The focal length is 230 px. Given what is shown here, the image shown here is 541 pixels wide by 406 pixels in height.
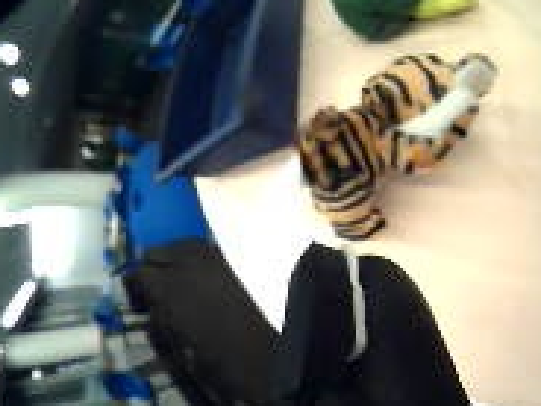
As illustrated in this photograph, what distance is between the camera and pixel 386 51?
20.2 centimetres

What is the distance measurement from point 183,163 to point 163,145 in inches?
5.06

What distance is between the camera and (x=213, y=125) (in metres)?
0.410

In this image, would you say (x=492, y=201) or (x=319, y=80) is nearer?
(x=492, y=201)

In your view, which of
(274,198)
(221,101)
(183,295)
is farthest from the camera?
(183,295)

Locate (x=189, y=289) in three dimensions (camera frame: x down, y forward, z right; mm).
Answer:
(859, 2144, -837)

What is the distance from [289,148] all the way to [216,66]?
285 mm

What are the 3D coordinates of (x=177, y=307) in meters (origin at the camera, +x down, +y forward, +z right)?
(1.159, 2.331, -1.083)

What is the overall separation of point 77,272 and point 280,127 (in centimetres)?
558.6

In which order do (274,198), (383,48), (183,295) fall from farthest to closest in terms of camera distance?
(183,295)
(274,198)
(383,48)

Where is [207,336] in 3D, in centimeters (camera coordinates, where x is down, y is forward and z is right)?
(125.0, 189.0, -62.5)

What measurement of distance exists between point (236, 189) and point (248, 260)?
108 millimetres

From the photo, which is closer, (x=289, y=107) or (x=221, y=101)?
(x=289, y=107)

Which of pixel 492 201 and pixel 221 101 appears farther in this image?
pixel 221 101

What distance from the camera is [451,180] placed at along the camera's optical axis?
156 mm

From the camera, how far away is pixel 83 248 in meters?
3.825

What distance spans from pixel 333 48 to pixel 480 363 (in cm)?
36.1

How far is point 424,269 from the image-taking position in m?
0.162

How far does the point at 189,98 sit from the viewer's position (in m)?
0.396

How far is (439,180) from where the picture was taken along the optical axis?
162 mm

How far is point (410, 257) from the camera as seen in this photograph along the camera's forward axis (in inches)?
6.77

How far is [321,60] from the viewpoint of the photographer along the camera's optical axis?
0.852ft

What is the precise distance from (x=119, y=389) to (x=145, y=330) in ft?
6.075
